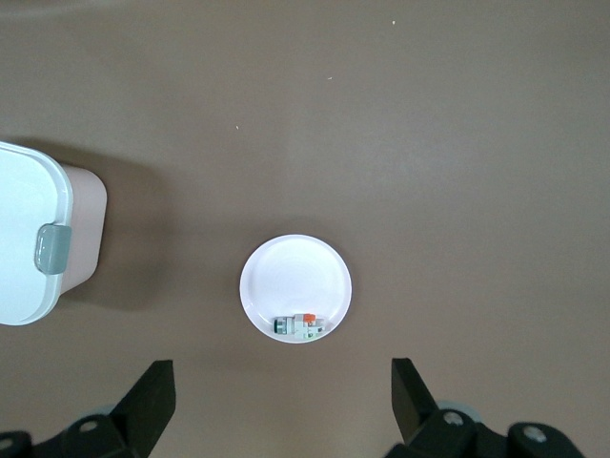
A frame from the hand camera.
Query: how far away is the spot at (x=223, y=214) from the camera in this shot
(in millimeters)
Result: Approximately 620mm
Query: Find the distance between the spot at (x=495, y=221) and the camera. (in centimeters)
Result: Approximately 60.4cm
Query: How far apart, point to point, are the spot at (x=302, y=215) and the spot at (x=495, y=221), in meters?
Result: Approximately 0.318m
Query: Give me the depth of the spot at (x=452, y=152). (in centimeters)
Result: Approximately 59.3cm
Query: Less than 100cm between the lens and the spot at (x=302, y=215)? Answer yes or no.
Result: Yes
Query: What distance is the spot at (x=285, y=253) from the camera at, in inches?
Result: Approximately 24.3in
